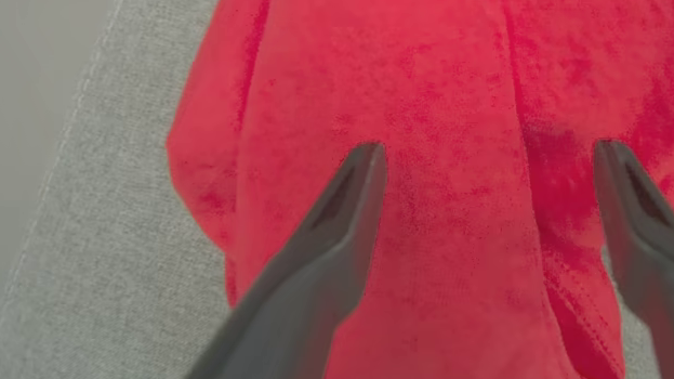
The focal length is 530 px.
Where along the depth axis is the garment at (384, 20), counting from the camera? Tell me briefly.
It's roughly 11.4 centimetres from the lens.

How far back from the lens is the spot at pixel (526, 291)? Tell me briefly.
I'd say 12.1 centimetres.

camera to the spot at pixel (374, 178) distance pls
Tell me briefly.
Close to 9.8 centimetres.

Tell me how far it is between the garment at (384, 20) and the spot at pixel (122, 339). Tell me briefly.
approx 15.2 centimetres

